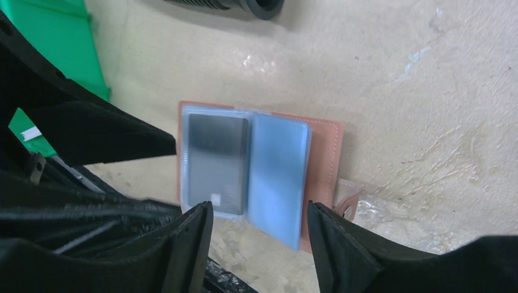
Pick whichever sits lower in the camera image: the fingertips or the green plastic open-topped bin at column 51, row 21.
the fingertips

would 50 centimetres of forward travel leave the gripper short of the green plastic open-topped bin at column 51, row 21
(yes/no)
no

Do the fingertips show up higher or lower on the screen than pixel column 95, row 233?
higher

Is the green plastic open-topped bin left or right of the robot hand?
left

